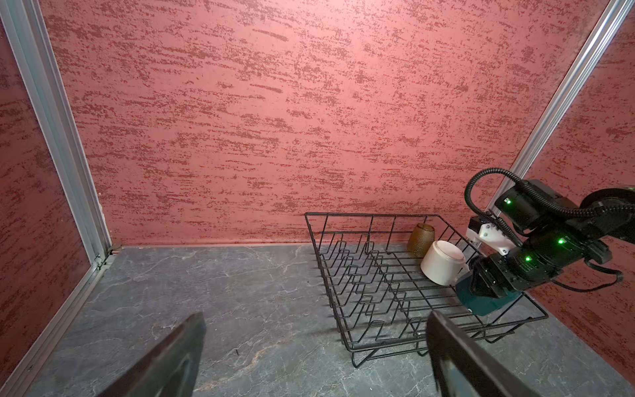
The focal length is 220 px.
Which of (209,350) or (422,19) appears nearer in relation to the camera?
(209,350)

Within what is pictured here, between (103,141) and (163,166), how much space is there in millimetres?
110

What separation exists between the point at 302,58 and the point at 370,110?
19.3cm

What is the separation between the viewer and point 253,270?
0.554 m

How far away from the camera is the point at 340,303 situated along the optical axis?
1.697ft

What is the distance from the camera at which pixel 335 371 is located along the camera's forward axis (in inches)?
15.81

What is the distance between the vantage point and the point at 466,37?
50.8cm

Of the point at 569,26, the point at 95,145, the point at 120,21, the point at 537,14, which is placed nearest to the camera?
the point at 120,21

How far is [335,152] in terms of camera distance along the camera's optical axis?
57.1 cm

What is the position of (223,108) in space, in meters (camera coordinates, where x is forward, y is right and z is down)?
(0.465, -0.190, -0.173)

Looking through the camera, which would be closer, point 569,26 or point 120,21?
point 120,21

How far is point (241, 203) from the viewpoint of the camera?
583mm

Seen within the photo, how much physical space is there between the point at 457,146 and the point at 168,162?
0.763m

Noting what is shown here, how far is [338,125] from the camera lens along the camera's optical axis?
0.536 metres

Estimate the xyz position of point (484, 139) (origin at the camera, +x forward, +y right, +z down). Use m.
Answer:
(0.671, 0.511, -0.163)

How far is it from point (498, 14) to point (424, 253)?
1.883 feet

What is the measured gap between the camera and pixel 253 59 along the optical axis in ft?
1.425

